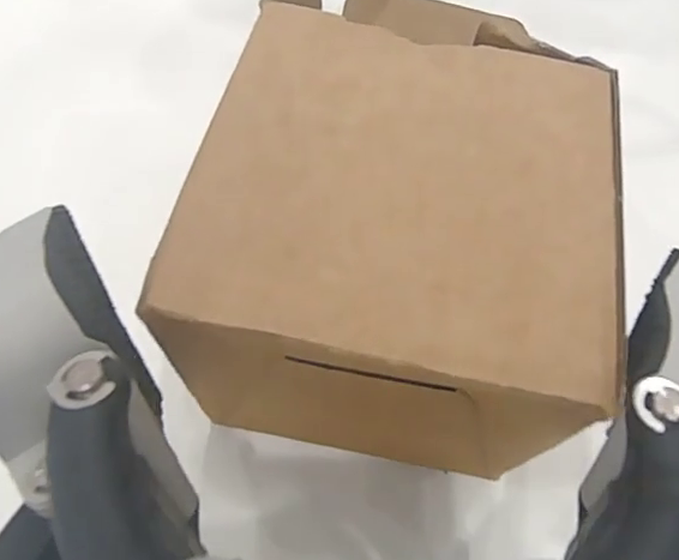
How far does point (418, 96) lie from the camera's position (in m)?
0.112

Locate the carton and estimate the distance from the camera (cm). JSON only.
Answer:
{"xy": [395, 217], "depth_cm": 9.9}

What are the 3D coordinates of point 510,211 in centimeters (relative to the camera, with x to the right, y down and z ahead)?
(3.0, -1.2, 9.9)

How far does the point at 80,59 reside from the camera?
22.4 centimetres

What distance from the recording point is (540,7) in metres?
0.248

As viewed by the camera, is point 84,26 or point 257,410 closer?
point 257,410

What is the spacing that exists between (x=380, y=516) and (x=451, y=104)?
0.105 metres

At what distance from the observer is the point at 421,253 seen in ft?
0.315

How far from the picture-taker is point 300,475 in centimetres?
15.6

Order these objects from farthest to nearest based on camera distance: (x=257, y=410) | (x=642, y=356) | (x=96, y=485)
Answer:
(x=257, y=410) → (x=642, y=356) → (x=96, y=485)

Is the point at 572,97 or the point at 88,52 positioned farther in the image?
the point at 88,52

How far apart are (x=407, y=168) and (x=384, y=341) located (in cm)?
3.3

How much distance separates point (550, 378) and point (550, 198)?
0.033 meters

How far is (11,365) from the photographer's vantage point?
82 mm

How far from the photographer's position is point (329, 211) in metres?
0.100

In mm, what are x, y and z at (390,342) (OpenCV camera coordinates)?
(8, 10, 91)

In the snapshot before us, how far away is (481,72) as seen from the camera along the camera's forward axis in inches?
4.49

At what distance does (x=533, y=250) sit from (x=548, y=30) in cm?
18.9
